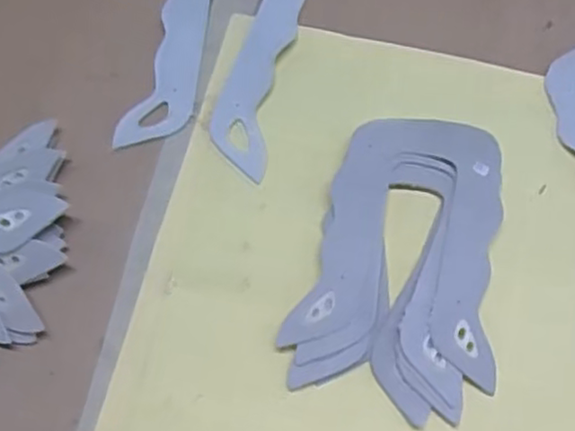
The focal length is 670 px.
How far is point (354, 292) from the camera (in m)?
0.318
